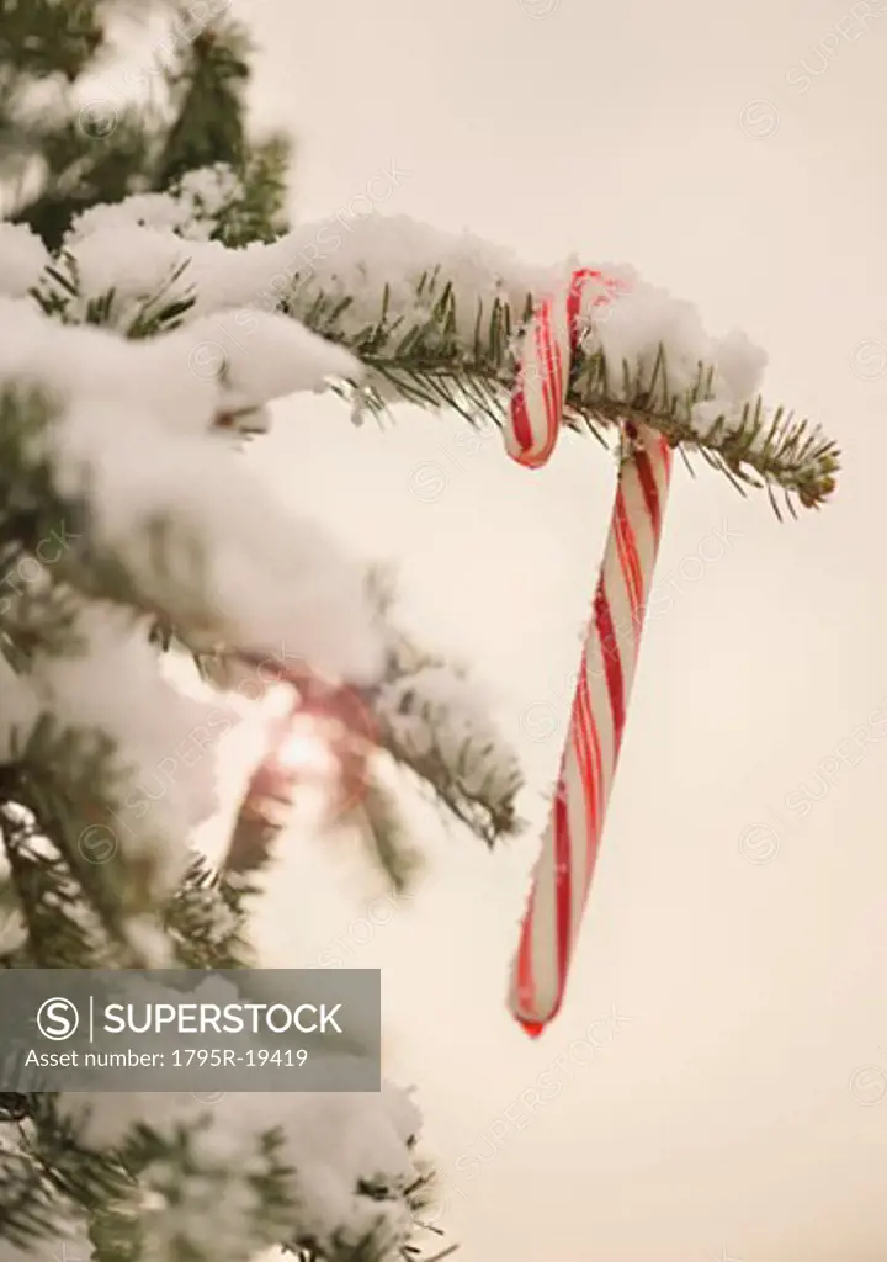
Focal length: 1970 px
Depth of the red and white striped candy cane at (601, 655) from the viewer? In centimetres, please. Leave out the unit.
37.7
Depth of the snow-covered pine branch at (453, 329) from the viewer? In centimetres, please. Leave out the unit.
36.4
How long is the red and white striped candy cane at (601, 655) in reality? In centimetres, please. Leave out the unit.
13.9
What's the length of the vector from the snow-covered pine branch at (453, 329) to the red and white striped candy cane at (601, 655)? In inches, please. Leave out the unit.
2.7
